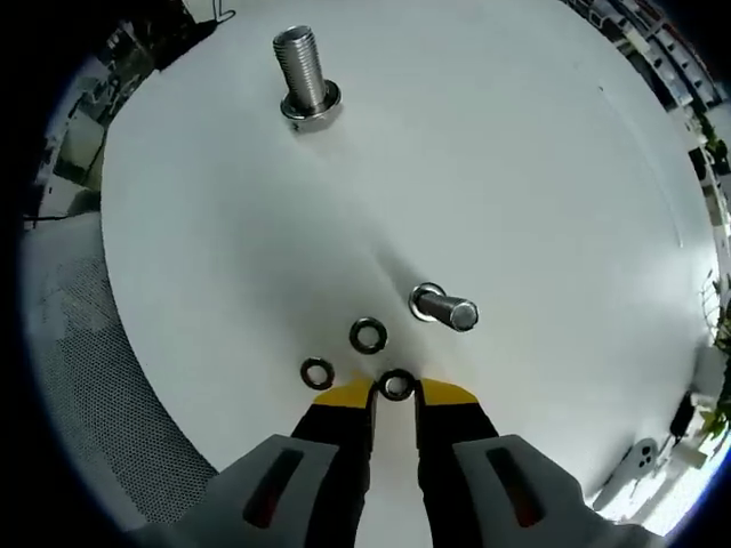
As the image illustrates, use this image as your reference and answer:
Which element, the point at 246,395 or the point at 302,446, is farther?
the point at 246,395

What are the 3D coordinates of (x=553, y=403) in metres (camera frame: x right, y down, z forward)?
(0.126, 0.095, 0.126)

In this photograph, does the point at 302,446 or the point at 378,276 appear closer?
the point at 302,446

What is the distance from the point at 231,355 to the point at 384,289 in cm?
10.1

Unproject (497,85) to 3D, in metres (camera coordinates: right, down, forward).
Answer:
(0.093, -0.153, 0.132)

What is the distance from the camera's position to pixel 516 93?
132 mm

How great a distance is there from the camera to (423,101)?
0.128 m

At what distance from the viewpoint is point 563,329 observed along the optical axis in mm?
127

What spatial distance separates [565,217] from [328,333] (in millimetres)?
172

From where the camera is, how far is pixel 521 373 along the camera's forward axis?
125 mm

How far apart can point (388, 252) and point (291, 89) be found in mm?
107

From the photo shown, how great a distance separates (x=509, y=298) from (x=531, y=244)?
3.7 cm

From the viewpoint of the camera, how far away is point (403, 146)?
4.98 inches

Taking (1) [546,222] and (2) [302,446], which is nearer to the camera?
(2) [302,446]

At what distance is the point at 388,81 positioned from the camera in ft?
0.421

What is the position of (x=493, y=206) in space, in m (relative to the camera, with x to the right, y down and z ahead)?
(0.066, -0.041, 0.127)

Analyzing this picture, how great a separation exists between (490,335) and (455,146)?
0.114m

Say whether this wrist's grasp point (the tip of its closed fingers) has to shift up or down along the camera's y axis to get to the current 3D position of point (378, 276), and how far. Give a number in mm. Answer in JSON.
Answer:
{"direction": "up", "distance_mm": 55}

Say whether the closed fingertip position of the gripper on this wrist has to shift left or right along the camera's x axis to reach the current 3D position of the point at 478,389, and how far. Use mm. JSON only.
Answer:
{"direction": "right", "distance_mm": 46}

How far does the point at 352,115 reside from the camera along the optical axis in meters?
0.126

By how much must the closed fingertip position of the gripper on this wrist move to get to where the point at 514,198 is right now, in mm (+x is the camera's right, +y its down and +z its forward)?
(71, -103, 0)

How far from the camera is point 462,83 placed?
0.130 meters

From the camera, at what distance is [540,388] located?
12.6 cm

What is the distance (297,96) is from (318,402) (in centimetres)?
15.1

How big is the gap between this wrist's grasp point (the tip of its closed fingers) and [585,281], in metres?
0.145
